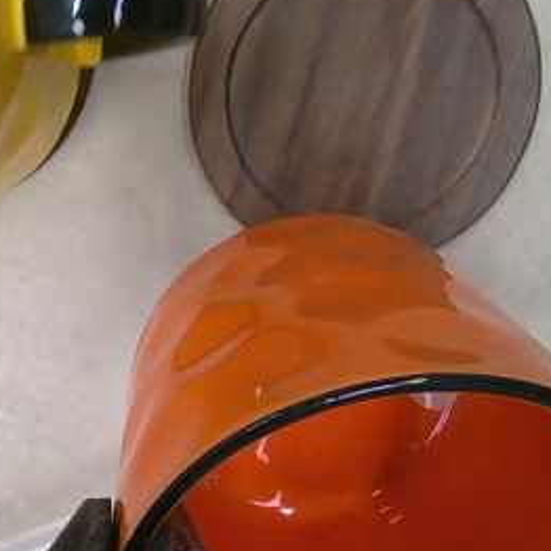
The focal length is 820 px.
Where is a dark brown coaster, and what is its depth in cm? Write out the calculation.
Location: (364, 76)
Endpoints: (197, 50), (540, 88)
Size in pixels = sqrt((540 - 197)^2 + (88 - 50)^2) = 345 px
Real size ≈ 8.9 cm
Depth = focal length * real size / size in pixels = 820 * 8.9 / 345 = 21.2 cm
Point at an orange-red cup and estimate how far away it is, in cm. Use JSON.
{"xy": [383, 461], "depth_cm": 20.0}
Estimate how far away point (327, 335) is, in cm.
12.2
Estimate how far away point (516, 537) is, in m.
0.162
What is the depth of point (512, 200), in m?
0.222
